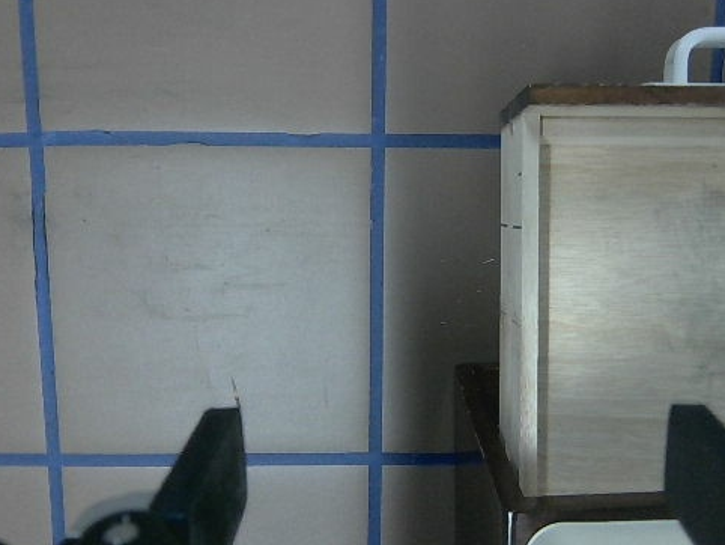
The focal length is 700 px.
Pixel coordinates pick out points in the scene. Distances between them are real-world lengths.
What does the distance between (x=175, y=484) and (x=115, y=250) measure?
0.424m

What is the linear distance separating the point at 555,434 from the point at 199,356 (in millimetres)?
264

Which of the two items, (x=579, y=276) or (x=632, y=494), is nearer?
(x=632, y=494)

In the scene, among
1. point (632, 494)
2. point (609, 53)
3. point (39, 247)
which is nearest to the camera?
point (632, 494)

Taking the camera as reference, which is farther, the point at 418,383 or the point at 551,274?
the point at 418,383

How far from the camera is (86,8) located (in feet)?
1.581

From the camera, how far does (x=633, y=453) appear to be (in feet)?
1.284

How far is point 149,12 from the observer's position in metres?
0.481

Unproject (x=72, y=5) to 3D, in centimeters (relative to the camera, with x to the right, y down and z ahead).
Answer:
(-19.6, -18.2, 48.2)

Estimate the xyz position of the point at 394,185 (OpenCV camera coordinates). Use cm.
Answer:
(2.3, -6.2, 49.7)

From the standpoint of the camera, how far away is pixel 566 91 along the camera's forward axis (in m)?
0.313

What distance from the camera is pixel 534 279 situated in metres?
0.341

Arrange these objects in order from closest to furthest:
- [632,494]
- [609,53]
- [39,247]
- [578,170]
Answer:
1. [632,494]
2. [578,170]
3. [609,53]
4. [39,247]

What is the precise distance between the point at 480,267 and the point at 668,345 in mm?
154

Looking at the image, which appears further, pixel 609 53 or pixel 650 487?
pixel 609 53

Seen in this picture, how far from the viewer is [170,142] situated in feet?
1.629

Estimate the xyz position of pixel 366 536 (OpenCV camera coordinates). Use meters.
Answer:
(0.003, 0.201, 0.546)

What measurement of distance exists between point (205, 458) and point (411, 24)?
1.347ft

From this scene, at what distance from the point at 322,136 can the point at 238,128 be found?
0.059 metres

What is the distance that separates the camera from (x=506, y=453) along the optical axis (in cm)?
37.3

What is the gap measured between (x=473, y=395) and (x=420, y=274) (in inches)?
3.89

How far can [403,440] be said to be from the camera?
531mm

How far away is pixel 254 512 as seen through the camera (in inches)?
21.45
